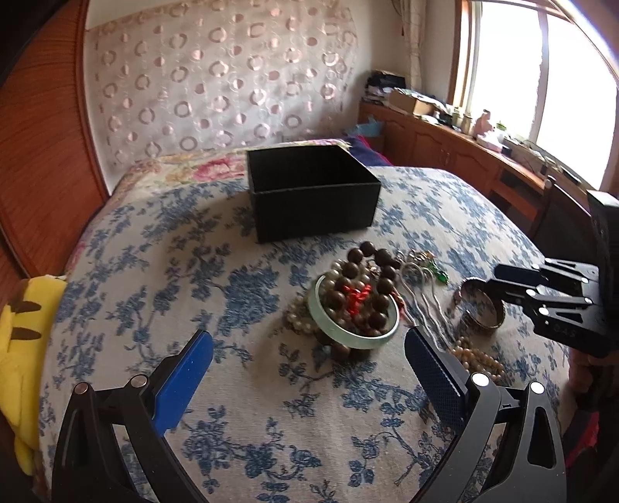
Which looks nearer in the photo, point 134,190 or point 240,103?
point 134,190

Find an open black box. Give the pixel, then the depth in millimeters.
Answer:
(313, 189), 206 millimeters

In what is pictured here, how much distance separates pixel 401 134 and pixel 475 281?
179.1 centimetres

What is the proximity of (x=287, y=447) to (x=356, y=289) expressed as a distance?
0.397 feet

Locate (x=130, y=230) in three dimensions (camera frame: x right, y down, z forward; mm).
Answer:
(-239, -43, 249)

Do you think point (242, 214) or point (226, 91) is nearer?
point (242, 214)

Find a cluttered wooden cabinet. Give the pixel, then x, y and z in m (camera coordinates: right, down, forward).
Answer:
(464, 151), at (0.940, -0.677, 1.099)

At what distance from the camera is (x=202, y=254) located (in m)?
0.22

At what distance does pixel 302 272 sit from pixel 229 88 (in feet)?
6.65

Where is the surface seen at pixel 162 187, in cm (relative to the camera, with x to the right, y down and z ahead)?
(-68.7, -35.6, 92.2)

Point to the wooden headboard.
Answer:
[38, 174]

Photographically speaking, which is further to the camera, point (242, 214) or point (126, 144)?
point (126, 144)

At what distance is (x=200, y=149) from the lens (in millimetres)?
1764

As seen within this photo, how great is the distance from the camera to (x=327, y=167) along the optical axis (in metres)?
0.32

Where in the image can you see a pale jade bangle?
[348,337]

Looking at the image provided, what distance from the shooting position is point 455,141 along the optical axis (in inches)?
44.46

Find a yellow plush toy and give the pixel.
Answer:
(24, 348)

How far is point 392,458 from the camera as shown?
0.10 metres

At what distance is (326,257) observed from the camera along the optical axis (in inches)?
8.91

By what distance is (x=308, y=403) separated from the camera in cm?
13.2

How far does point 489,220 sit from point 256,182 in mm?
369

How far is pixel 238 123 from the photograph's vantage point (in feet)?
5.67
